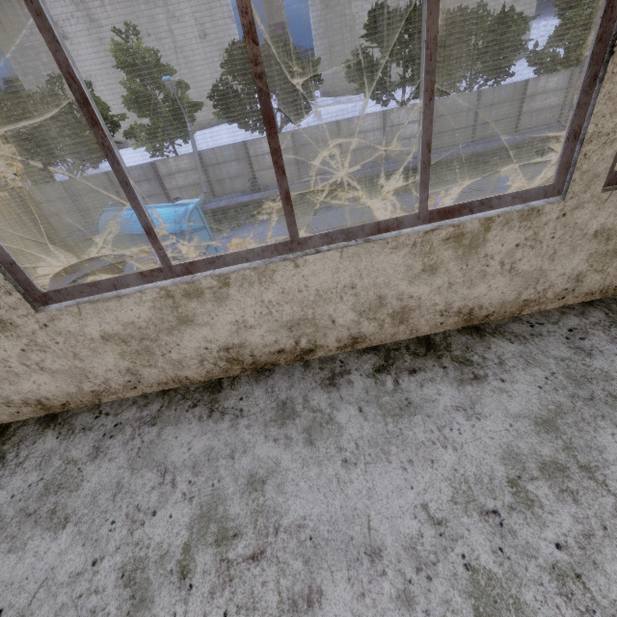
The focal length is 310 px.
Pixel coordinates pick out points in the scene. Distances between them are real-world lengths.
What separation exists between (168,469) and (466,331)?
2.07m

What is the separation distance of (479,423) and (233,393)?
1469 millimetres

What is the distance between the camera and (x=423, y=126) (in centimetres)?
143

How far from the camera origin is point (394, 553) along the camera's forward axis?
1.26 meters

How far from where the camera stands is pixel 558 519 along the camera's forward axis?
1254mm

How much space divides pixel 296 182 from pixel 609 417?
19182 millimetres

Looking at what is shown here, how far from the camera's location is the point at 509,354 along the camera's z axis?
1.93 meters

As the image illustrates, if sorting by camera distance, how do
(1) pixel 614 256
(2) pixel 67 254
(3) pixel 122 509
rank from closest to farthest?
1. (3) pixel 122 509
2. (1) pixel 614 256
3. (2) pixel 67 254

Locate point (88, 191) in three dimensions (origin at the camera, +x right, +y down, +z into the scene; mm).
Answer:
(-13846, -7362, 19391)

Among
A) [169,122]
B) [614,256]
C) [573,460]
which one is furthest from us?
[169,122]

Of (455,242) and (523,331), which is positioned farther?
(523,331)

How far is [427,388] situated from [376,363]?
35cm

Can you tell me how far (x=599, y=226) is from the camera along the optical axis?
1823mm

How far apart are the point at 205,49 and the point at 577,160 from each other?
305ft

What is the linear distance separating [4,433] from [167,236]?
500 inches

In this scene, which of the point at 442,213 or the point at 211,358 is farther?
the point at 211,358

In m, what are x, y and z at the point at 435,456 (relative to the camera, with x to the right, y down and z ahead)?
(0.63, 0.73, 1.53)

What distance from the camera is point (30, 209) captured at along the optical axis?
15.2 metres

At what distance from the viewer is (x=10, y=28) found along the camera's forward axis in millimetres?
61094

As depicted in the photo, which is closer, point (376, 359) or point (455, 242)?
point (455, 242)

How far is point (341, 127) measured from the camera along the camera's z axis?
19.0 metres

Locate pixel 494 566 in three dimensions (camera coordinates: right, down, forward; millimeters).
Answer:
(707, 983, 1176)

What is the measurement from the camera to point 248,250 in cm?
169
